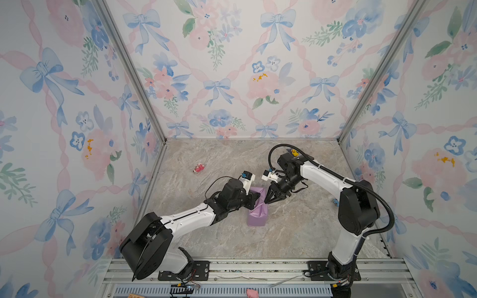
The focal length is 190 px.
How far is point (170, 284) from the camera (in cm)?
72.9
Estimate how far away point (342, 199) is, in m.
0.503
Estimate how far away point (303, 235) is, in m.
0.857
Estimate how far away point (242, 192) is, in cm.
76.2
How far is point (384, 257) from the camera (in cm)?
79.9
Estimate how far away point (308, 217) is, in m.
0.906
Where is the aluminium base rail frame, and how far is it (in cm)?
(391, 272), 77.4 cm
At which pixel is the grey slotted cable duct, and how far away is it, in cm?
(159, 290), 71.4 cm
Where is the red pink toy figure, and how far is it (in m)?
(199, 167), 1.062 m
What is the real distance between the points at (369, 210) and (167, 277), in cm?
76.1
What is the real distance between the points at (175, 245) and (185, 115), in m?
0.727
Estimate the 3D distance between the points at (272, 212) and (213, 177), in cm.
37.9
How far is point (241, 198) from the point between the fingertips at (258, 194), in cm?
13.4
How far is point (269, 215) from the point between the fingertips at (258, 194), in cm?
15.4
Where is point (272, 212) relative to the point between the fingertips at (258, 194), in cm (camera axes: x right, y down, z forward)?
7.7, 10.7, 8.4
